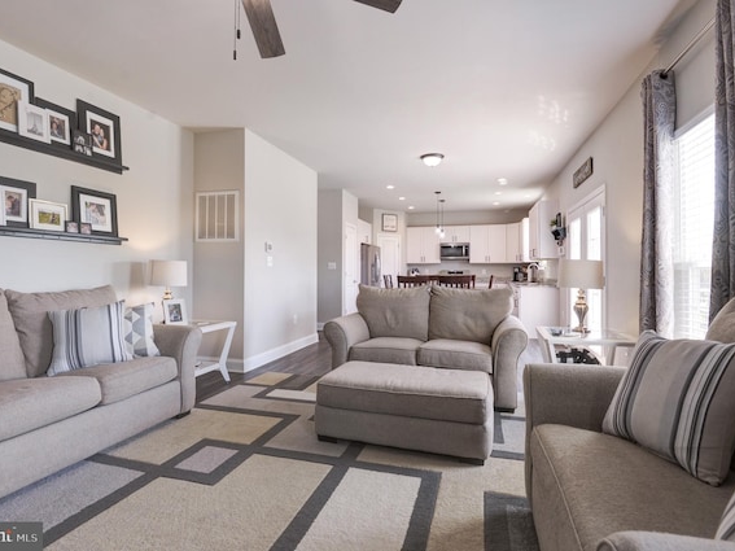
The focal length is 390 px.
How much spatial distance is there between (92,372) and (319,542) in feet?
5.59

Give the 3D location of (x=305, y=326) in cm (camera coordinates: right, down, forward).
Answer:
(-91, 74, 570)

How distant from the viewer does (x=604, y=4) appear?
2.24m

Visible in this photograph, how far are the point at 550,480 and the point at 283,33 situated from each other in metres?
2.78

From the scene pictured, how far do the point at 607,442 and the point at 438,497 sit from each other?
0.84 m

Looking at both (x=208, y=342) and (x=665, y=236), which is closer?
(x=665, y=236)

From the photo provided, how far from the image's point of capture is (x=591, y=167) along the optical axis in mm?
4232

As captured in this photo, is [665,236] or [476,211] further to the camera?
[476,211]

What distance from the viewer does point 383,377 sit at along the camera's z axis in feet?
7.71

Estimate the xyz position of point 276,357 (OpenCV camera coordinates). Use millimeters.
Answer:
(-1121, 1009, 4822)

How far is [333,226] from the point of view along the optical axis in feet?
23.3

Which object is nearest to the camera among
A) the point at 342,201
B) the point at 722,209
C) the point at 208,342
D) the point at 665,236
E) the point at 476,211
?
the point at 722,209

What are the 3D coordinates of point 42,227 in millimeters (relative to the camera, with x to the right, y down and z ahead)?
(-2398, -353, 2882)

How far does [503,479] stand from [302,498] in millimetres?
1015

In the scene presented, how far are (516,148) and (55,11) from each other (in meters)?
4.40

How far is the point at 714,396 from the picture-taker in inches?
45.1

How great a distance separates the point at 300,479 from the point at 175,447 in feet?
2.88

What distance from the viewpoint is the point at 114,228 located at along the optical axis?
3.45 m

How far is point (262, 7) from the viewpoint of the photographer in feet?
5.97

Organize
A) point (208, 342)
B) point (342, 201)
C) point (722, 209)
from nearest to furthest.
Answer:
1. point (722, 209)
2. point (208, 342)
3. point (342, 201)

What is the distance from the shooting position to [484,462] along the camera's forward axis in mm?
2167

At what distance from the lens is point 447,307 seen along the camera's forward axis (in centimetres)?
361

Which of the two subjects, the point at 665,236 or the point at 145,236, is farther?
the point at 145,236
